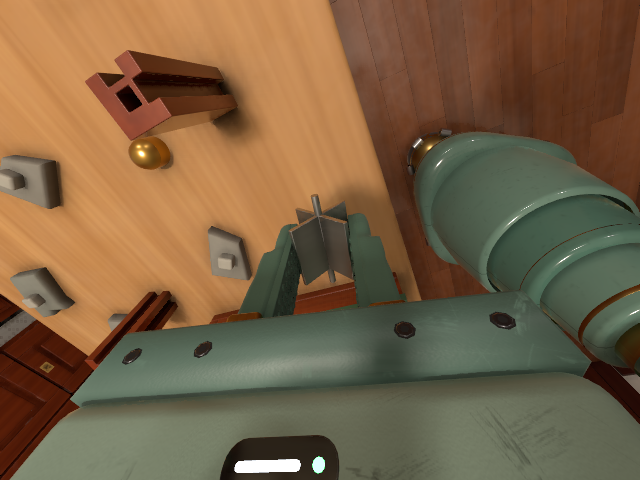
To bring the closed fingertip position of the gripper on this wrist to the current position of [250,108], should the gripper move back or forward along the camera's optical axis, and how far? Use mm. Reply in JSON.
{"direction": "forward", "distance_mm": 59}

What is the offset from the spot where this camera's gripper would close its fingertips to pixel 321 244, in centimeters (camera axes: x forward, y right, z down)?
(-1.3, -0.2, 0.7)

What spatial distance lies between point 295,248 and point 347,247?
0.088 feet

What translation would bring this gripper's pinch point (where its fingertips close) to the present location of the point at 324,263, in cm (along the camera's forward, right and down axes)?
(-0.7, -0.1, 1.8)

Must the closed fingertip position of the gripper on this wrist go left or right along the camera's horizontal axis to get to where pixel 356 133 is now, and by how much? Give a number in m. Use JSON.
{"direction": "right", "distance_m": 0.029}

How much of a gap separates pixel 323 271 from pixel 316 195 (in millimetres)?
46

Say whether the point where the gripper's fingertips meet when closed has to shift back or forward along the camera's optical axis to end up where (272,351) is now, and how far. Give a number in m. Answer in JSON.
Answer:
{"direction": "back", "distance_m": 0.094}

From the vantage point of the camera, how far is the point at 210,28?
0.609ft

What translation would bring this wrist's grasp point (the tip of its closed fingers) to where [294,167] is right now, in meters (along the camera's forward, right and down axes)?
(0.083, -0.027, -0.065)

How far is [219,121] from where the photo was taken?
219 mm

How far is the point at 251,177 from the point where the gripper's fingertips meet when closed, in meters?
0.128

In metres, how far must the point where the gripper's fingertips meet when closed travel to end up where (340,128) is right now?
0.113

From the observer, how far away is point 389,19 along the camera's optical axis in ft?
2.503

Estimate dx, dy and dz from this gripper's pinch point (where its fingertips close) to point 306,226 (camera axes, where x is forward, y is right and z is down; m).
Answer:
(-0.024, -0.010, -0.003)

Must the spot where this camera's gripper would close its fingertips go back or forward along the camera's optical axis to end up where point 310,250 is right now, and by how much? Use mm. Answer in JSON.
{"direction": "back", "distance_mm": 18}

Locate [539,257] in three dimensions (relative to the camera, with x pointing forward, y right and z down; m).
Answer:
(0.458, 0.407, 0.032)

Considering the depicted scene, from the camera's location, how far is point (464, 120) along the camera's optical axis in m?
0.893

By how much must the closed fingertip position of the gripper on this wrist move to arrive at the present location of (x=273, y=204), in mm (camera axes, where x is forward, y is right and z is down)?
(104, -51, -33)

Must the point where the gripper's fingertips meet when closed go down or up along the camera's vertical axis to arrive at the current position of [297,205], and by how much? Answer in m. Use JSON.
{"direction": "up", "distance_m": 0.031}
